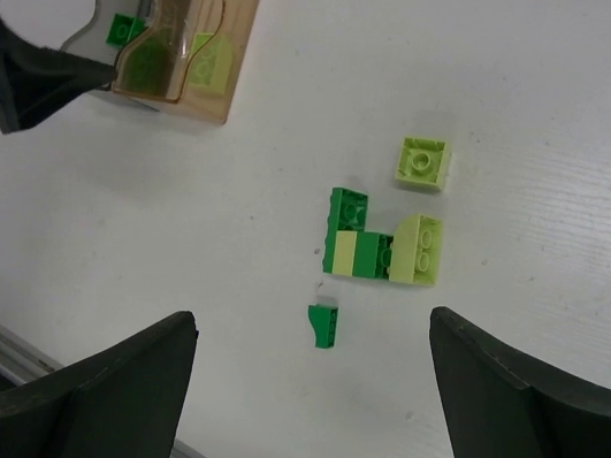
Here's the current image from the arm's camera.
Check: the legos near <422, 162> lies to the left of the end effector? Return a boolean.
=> false
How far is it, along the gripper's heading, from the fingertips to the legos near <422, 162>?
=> 18.4 centimeters from the fingertips.
